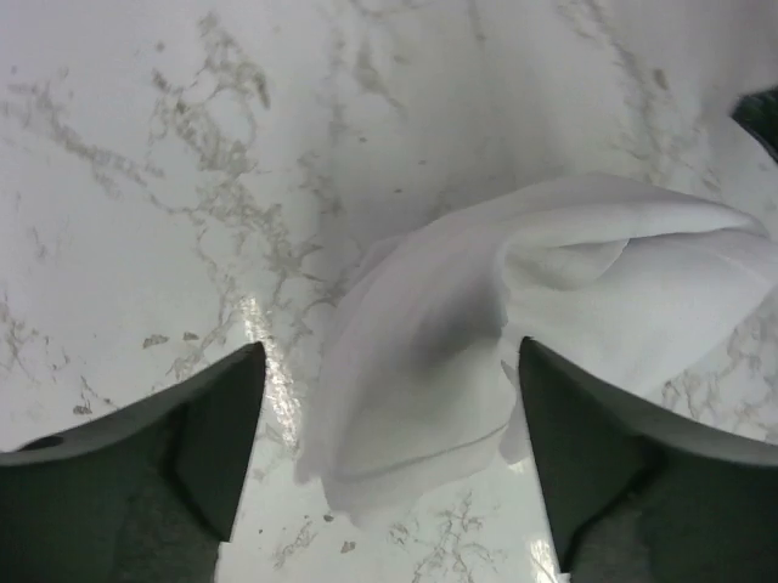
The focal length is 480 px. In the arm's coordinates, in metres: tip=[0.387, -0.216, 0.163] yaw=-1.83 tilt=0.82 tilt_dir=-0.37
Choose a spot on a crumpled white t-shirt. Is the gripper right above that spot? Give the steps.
Crumpled white t-shirt: pixel (486, 327)
Where the gripper would land: (387, 346)
Offset right in the image ≈ 0.032 m
Offset up in the image ≈ 0.007 m
Image right, in the arm's axes = (cos(yaw), sin(yaw)) = (cos(-1.83), sin(-1.83)) = (-0.256, -0.967)
Image up, in the arm's axes = (-sin(yaw), cos(yaw)) = (0.967, -0.256)
Move = offset right × image right + offset up × image up = 0.032 × (-0.256, -0.967) + 0.007 × (0.967, -0.256) = (-0.001, -0.033) m
Goal = tip + move = (0.387, -0.216) + (-0.001, -0.033) = (0.386, -0.249) m
Distance to move = √((-0.001)² + (-0.033)²) = 0.033 m
Lined up (within 0.02 m)? 0.033 ≥ 0.02, so no
